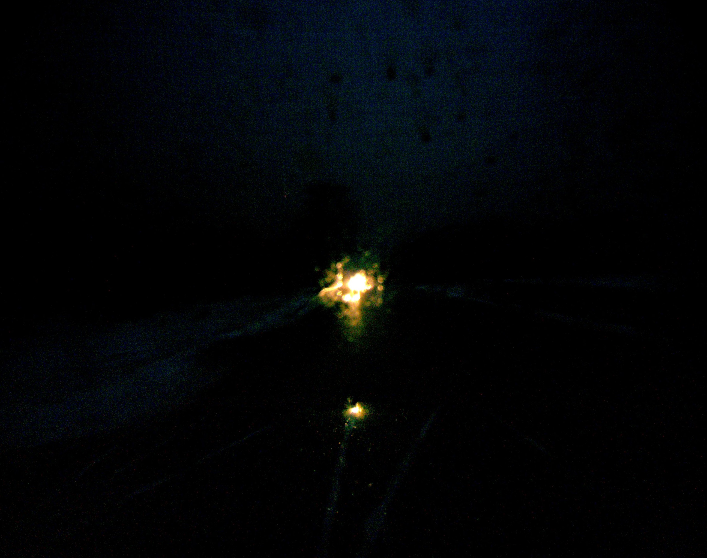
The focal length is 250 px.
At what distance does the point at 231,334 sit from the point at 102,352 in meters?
3.79

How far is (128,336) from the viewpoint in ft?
33.7

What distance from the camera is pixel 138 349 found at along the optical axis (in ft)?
25.9

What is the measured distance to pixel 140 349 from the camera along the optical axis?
7.81 metres

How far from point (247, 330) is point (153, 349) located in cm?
277

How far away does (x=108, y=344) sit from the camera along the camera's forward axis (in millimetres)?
8777

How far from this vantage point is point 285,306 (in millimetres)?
16671

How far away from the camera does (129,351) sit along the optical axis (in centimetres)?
762

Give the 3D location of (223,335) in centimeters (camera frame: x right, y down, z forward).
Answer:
(-454, 184, 859)

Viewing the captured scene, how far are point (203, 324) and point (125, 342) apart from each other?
120 inches

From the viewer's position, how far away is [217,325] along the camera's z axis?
1125 centimetres

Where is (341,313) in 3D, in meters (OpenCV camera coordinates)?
(-0.65, 1.50, 11.65)

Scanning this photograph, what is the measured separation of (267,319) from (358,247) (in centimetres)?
2701

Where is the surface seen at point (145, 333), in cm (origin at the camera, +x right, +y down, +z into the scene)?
(-903, 224, 1071)

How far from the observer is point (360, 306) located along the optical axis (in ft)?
46.6

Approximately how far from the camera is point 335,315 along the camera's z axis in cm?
1112
